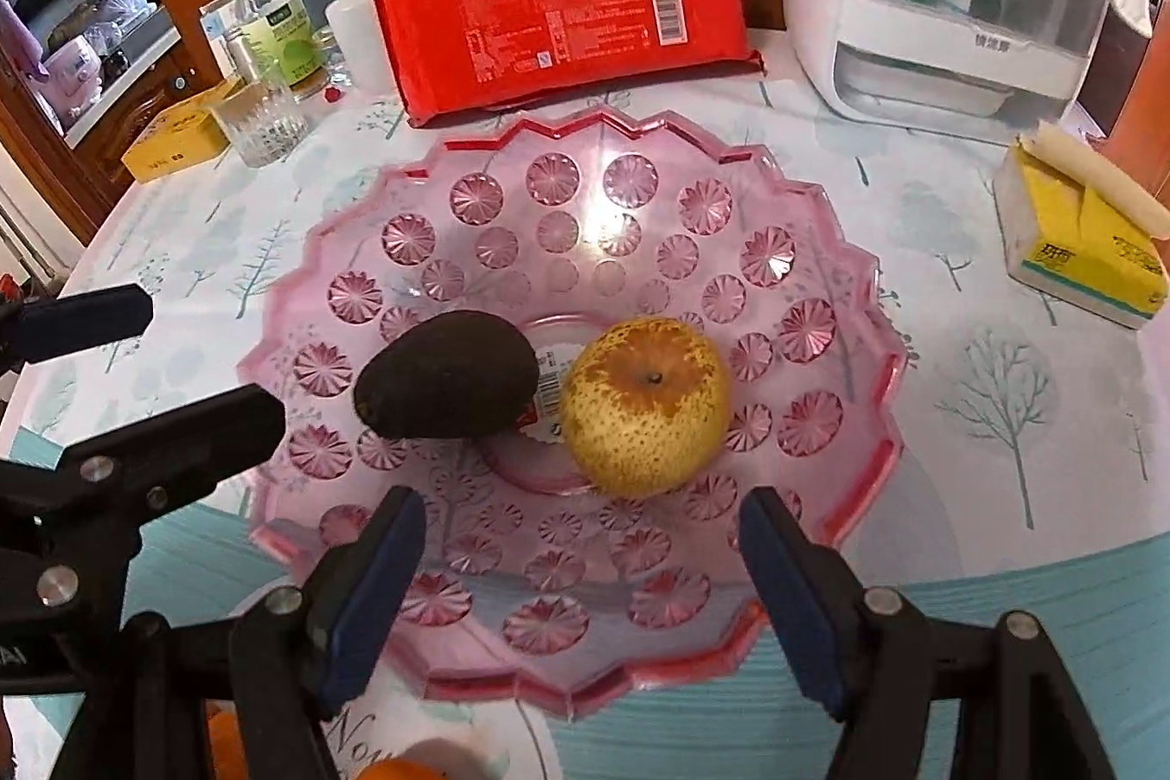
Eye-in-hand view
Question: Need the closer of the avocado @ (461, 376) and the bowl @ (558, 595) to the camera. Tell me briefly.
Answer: the bowl

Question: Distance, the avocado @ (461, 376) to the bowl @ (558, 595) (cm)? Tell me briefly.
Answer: Close to 9.4 centimeters.

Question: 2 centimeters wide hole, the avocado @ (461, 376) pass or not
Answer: no

